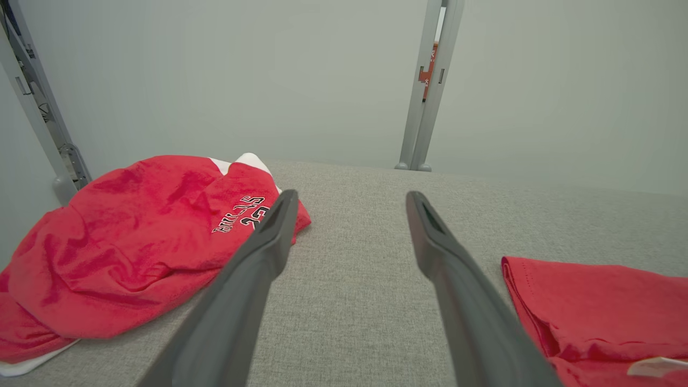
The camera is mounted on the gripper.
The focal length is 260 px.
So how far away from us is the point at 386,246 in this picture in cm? 27.1 centimeters
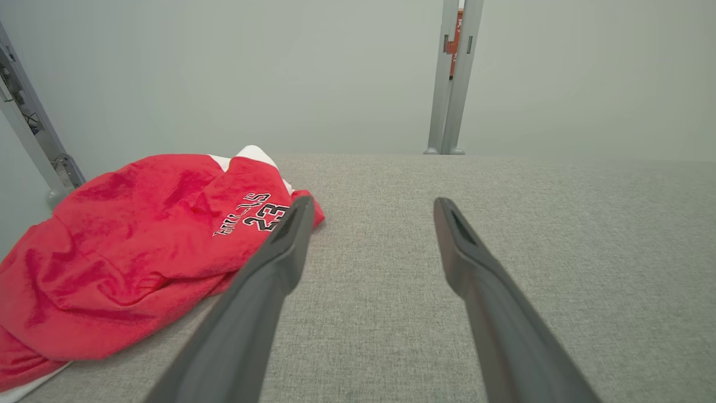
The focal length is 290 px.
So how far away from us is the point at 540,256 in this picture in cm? 24.2 centimeters
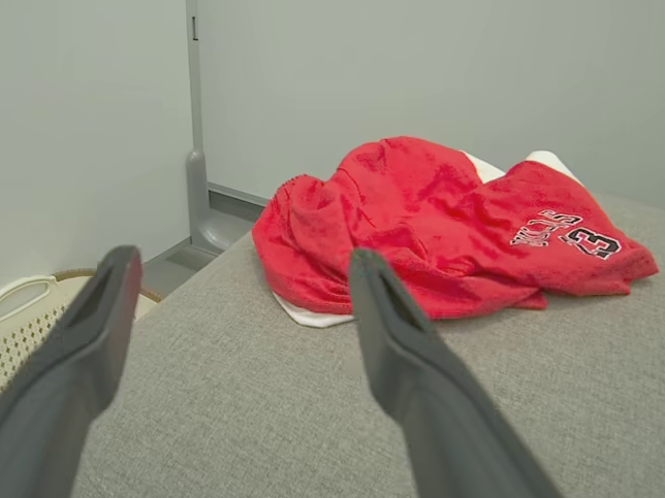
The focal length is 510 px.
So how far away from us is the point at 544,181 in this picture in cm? 42.4 centimeters
